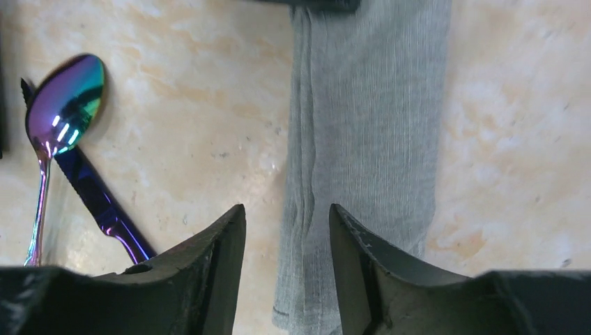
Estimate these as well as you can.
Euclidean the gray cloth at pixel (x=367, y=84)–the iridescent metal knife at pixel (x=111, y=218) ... 19.0 cm.
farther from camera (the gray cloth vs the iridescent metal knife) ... The iridescent metal knife.
